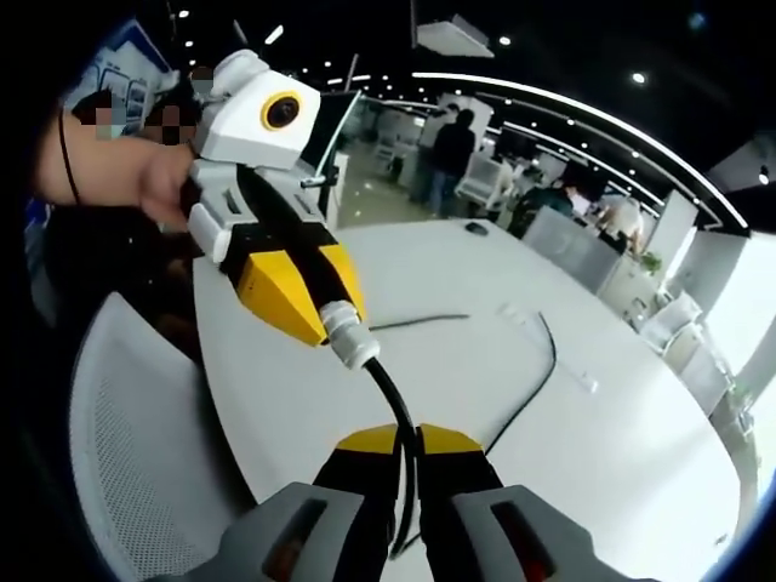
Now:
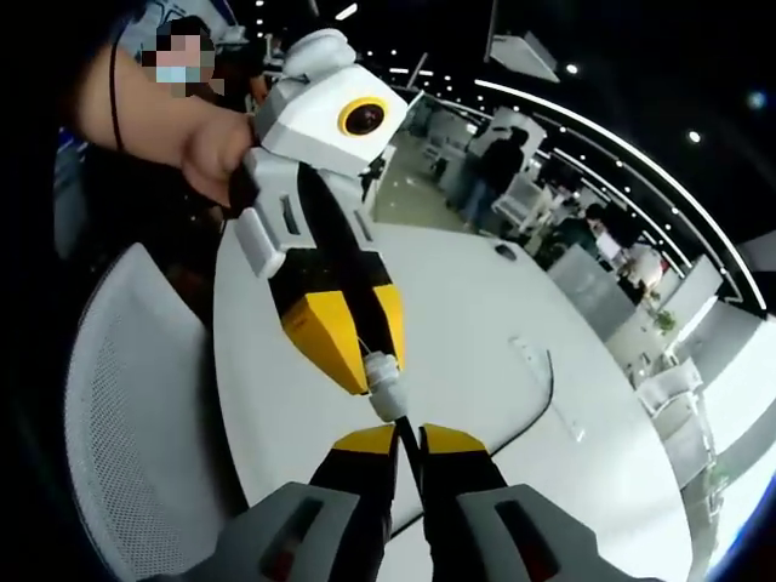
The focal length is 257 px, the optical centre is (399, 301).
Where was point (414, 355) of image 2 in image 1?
[405, 344]
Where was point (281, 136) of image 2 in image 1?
[216, 144]
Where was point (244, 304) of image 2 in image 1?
[228, 332]
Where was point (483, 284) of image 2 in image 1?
[459, 263]
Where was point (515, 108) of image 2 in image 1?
[458, 92]
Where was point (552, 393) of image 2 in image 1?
[555, 352]
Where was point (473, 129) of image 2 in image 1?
[421, 121]
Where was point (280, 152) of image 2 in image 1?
[218, 157]
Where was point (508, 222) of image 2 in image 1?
[474, 203]
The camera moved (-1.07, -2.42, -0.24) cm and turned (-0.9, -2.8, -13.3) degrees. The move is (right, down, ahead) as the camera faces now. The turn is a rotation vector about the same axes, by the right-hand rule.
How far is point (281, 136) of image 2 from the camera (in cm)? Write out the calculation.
Match in image 1: (216, 144)
Lens distortion: too large to triangulate
Estimated depth ≈ 9.9 cm
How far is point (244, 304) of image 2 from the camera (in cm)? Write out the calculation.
Match in image 1: (228, 332)
Lens distortion: too large to triangulate
Estimated depth ≈ 35.5 cm
